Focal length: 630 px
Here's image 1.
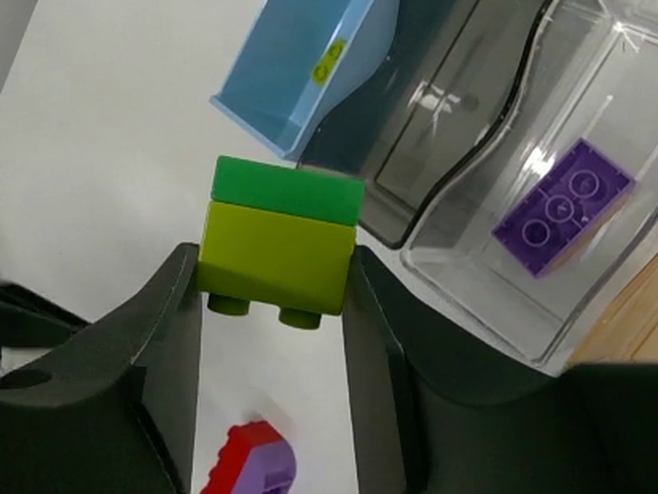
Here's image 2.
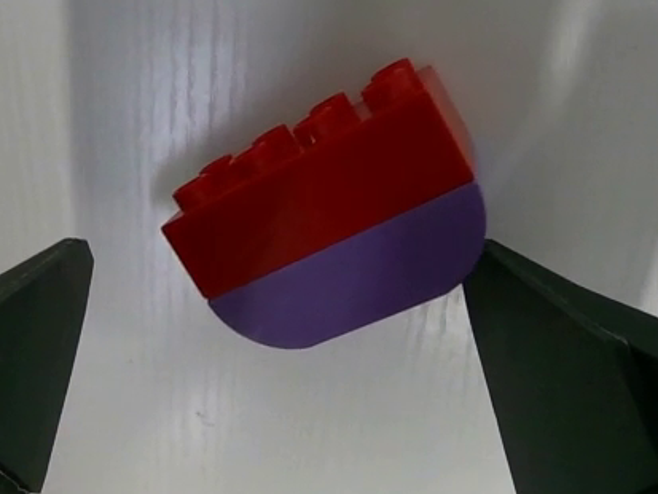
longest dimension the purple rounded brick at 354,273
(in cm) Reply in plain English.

close to 5.5 cm

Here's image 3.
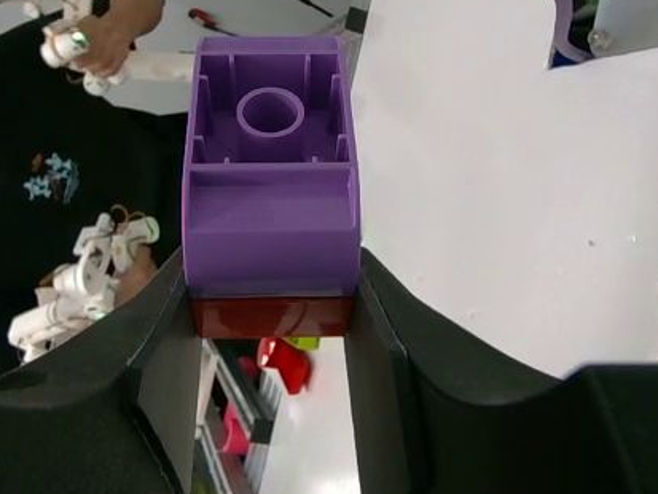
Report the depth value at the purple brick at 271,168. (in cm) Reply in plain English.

Roughly 11.3 cm.

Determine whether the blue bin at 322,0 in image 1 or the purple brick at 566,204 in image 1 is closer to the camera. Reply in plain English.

It looks like the purple brick is nearer.

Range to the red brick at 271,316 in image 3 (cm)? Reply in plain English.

Looks like 12.4 cm.

